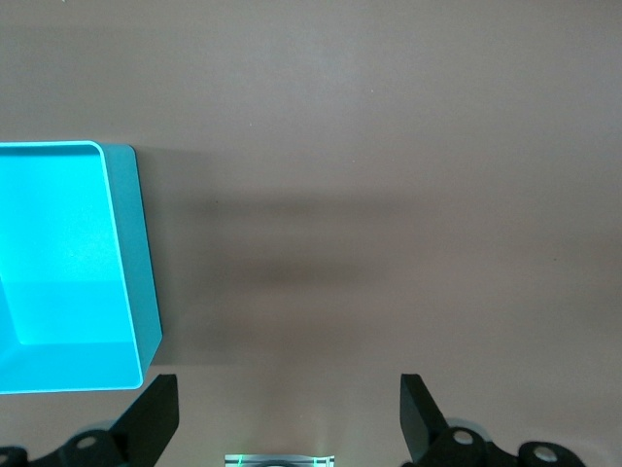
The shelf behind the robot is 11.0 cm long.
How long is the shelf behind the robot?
The shelf behind the robot is 11.0 cm long.
Which one is more distant from the lens: the spot at (475,428) or the bin at (58,252)? Answer in a sentence.
I'd go with the spot at (475,428).
From the camera, how far is the spot at (54,18) in centimetres? Tell me briefly.
About 45.6 cm from the camera.
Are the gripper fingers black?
Yes, the gripper fingers are black.
Distance from camera to the spot at (91,108): does it exceed 100 cm? (yes/no)
no
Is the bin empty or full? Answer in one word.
Empty
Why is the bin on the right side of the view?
The bin is actually on the left side of the view.
